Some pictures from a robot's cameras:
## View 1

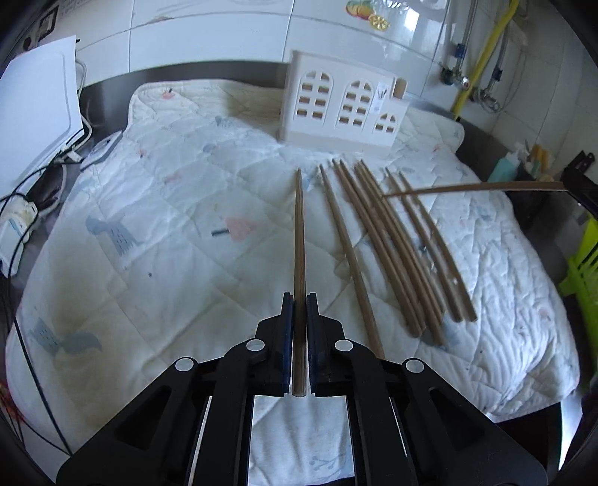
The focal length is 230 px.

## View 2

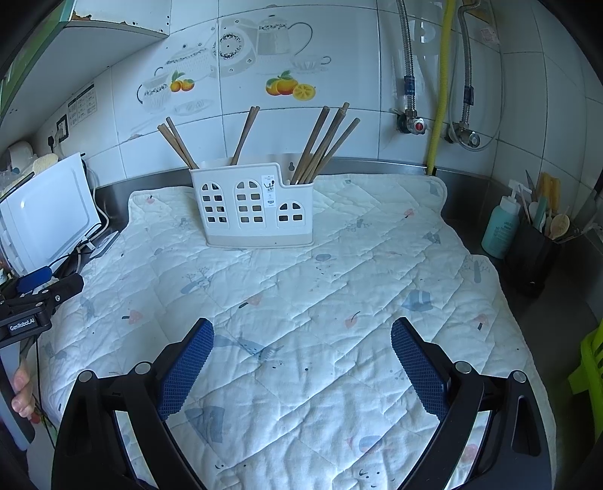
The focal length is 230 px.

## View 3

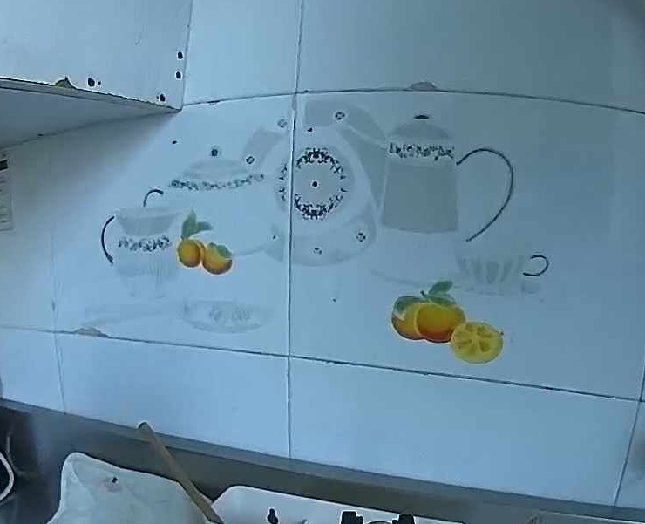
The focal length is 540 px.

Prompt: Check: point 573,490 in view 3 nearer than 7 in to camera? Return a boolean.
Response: false

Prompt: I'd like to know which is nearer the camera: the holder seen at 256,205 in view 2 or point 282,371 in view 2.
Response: point 282,371 in view 2

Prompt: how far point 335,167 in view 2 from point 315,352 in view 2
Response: approximately 14.3 in

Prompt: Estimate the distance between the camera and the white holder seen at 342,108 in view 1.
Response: approximately 11.1 in

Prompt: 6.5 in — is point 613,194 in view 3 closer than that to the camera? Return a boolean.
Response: false

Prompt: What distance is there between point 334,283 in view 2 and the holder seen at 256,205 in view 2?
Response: approximately 6.4 in

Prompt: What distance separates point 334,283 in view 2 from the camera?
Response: approximately 12.1 in

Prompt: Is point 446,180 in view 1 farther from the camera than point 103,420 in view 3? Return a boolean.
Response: false

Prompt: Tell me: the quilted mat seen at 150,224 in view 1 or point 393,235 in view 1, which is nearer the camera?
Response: the quilted mat seen at 150,224 in view 1

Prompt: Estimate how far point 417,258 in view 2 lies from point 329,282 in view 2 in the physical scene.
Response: approximately 6.2 in

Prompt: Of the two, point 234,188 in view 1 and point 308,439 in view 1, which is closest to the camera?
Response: point 308,439 in view 1

